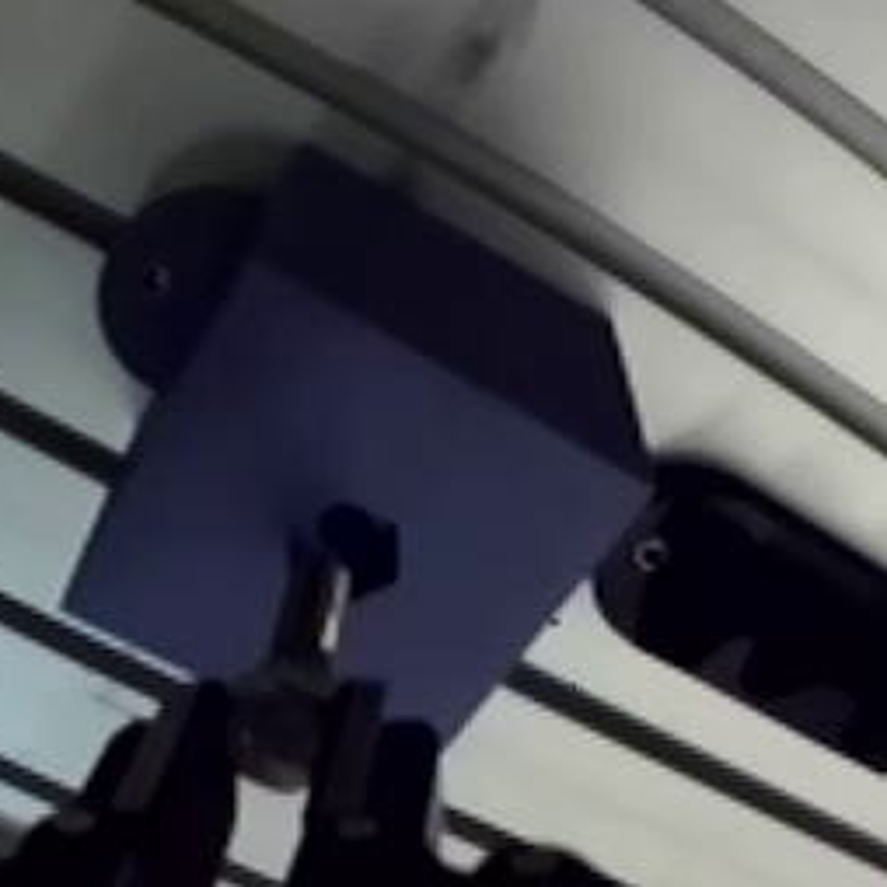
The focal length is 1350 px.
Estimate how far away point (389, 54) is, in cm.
24.0
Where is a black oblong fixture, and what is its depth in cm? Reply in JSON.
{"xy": [735, 591], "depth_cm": 28.6}
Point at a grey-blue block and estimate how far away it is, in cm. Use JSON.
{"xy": [399, 385], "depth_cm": 20.5}
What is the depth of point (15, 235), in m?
0.26
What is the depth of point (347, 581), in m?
0.21
